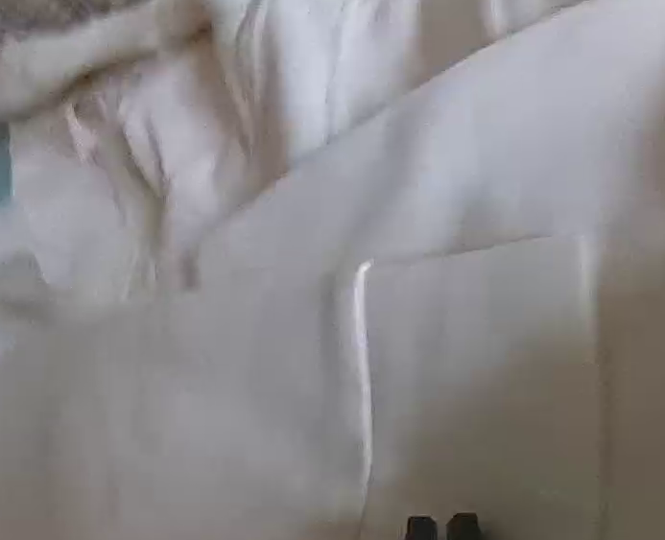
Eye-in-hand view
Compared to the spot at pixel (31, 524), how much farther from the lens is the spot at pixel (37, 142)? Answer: 0.178 m
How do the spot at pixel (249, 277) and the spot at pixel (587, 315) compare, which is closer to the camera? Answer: the spot at pixel (587, 315)
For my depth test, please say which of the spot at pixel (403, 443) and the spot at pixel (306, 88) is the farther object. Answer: the spot at pixel (306, 88)
